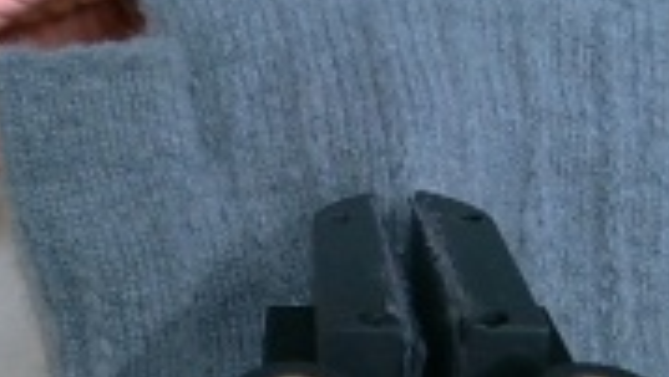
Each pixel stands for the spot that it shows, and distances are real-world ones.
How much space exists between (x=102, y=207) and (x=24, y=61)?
0.88 inches

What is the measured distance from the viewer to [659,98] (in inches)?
5.30

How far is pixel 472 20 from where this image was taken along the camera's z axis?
5.21 inches

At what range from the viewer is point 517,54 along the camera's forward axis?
13.2cm

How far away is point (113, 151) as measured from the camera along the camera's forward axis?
11.2 centimetres

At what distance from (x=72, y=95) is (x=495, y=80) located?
6.4cm

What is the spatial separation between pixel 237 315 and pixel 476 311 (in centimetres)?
4.4

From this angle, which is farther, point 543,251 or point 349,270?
point 543,251

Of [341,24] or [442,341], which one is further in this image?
[341,24]

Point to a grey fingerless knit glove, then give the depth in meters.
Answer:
[375,83], 0.123 meters

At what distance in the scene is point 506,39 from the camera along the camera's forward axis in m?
0.13

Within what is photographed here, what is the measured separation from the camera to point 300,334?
8.8cm

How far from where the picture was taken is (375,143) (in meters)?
0.12

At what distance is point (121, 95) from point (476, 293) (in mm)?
59

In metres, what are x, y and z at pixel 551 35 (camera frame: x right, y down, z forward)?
(0.035, -0.025, 0.134)

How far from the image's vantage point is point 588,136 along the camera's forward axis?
13.0 centimetres

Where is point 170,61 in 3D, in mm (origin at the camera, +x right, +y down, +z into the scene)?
(-24, -18, 117)
